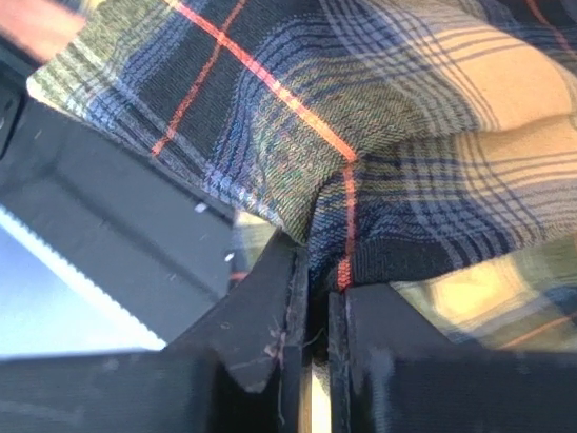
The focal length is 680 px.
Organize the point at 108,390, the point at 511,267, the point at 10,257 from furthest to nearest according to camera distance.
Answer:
1. the point at 10,257
2. the point at 511,267
3. the point at 108,390

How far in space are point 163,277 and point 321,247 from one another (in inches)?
17.64

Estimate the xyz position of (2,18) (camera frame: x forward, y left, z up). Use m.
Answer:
(0.612, 0.257, 0.179)

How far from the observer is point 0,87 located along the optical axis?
0.615 metres

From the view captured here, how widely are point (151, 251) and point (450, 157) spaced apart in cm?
43.8

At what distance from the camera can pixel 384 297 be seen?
9.9 centimetres

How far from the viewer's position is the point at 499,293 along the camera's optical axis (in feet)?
1.380

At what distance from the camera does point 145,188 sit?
1.813 ft

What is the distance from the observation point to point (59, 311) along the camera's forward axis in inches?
24.09

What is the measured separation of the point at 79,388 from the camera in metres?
0.035

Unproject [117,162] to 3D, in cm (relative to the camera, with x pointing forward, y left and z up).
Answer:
(56.3, 13.9, 4.5)

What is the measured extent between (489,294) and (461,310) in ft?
0.073

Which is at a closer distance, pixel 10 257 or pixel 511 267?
pixel 511 267

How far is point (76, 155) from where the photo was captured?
584 millimetres

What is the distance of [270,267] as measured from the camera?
11.4 centimetres

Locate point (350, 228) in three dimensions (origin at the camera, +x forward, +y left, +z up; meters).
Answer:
(0.122, -0.011, -0.002)

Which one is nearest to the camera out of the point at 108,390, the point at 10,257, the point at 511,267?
the point at 108,390

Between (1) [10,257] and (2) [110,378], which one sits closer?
(2) [110,378]

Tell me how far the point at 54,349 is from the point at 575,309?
1.446ft

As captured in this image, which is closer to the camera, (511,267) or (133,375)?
(133,375)

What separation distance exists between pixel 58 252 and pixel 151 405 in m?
0.603

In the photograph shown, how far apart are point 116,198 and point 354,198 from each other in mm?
469

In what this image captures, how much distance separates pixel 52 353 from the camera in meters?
0.622
